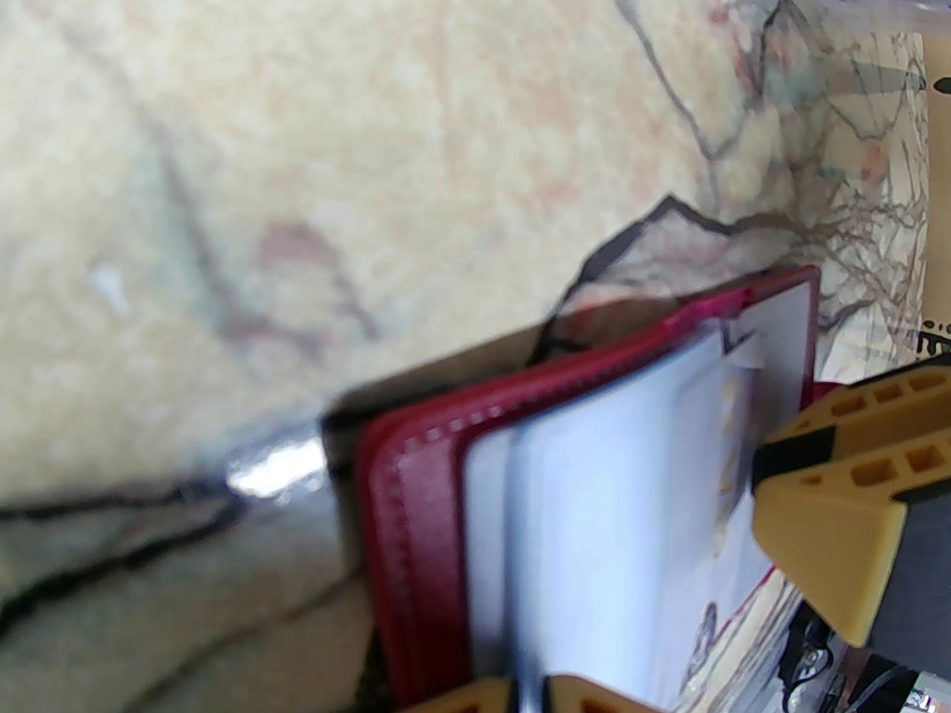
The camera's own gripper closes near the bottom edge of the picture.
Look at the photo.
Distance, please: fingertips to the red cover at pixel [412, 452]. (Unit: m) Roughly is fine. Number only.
0.05
